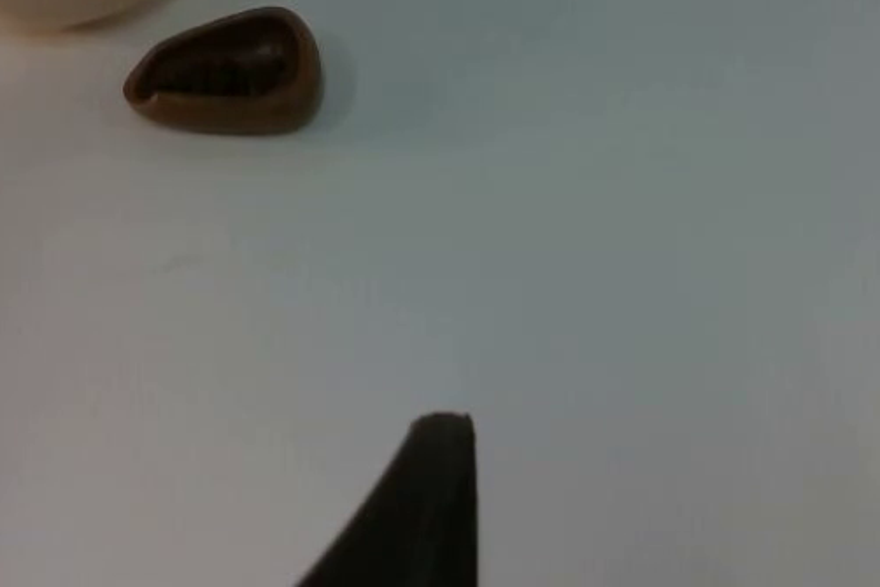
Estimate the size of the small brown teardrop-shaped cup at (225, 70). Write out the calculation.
Real size ≈ 9.0 cm
Endpoints: (134, 70), (321, 70)
Apparent size = 321 - 134 = 187 px
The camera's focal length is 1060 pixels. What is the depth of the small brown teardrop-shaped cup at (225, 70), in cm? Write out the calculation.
Depth = focal length * real size / apparent size = 1060 * 9.0 / 187 = 51.0 cm
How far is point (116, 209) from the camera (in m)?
0.503
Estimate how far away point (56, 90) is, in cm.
55.6
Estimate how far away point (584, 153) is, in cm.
52.1
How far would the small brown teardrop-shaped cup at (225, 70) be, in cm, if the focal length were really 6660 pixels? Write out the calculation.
Depth = focal length * real size / apparent size = 6660 * 9.0 / 187 = 320.5 cm
